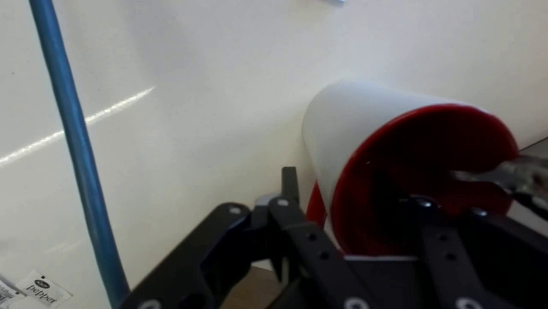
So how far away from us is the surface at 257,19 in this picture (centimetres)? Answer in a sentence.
The camera sees the surface at 257,19 at a depth of 20.6 centimetres.
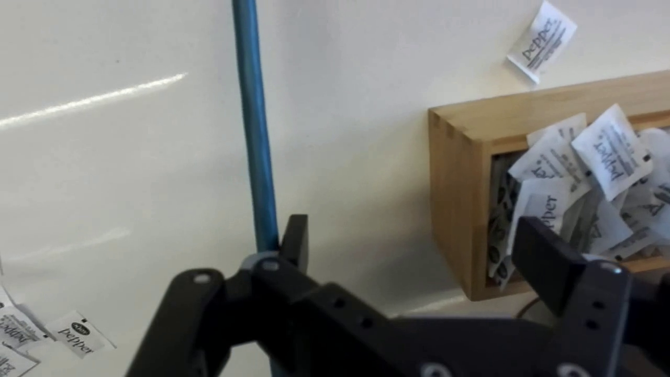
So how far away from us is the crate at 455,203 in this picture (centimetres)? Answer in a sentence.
The camera sees the crate at 455,203 at a depth of 19.9 centimetres.
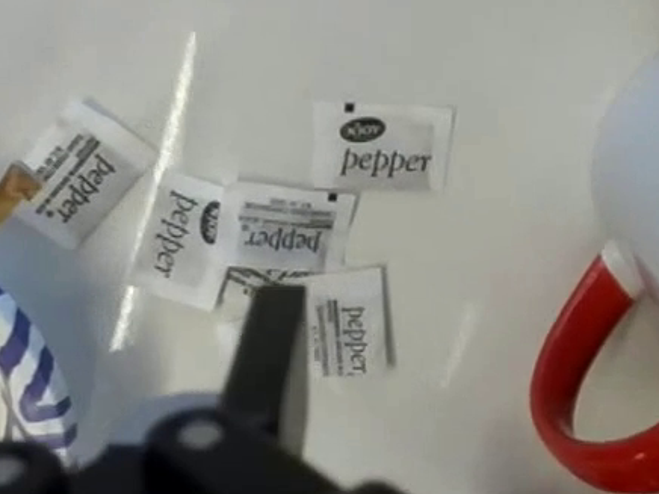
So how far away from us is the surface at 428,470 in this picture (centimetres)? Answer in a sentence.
The camera sees the surface at 428,470 at a depth of 35.6 centimetres.
